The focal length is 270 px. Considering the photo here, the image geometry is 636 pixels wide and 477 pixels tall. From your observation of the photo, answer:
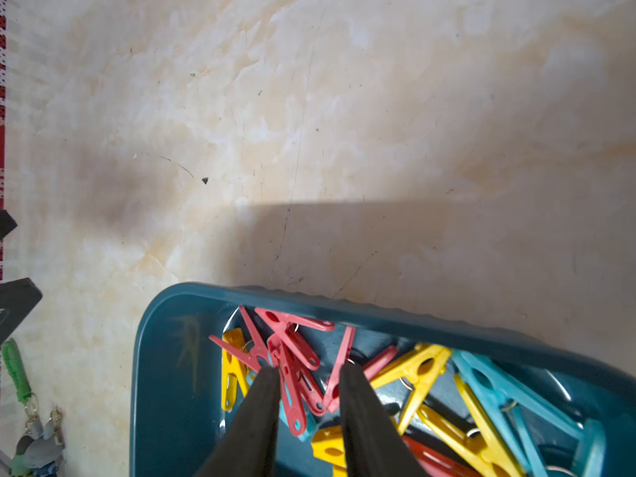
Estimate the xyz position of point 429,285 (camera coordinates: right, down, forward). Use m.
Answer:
(0.064, 0.025, 0.158)

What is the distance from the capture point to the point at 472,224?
15.0cm

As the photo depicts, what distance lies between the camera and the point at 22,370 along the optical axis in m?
0.362

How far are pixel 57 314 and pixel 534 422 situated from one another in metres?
0.475

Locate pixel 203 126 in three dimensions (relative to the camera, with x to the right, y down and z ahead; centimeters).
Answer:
(-10.0, -9.1, 22.6)

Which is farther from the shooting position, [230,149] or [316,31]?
[230,149]

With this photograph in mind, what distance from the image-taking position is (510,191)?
0.471 feet

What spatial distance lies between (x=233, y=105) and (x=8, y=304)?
18.9 centimetres

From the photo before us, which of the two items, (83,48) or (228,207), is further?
(83,48)

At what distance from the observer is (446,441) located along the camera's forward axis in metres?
0.146

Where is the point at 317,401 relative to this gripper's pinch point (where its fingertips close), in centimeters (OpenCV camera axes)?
(0.3, 5.0, 8.1)

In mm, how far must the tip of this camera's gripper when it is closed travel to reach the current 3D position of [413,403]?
85

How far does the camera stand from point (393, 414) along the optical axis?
163mm

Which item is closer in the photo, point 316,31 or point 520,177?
point 520,177

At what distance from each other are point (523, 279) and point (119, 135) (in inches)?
14.32

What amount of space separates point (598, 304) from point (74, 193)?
0.468 meters

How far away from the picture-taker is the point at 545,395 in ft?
0.443

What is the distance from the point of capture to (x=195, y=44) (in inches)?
9.10

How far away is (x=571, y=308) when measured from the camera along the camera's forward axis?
0.135 m

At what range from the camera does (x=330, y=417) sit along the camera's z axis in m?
0.178

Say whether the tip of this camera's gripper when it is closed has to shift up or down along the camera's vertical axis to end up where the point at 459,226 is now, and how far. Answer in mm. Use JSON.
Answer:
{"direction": "up", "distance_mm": 56}

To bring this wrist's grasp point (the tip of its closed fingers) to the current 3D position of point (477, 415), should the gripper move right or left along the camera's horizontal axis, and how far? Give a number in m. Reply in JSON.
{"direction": "right", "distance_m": 0.082}

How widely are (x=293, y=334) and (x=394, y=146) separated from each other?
0.432 ft

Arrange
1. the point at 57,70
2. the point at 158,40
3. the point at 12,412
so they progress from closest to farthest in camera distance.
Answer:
the point at 158,40 → the point at 57,70 → the point at 12,412

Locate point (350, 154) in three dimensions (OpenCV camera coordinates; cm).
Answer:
(2.1, -5.1, 17.6)

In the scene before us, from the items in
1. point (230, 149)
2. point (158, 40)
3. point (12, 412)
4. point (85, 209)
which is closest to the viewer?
point (230, 149)

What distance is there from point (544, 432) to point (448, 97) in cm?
16.7
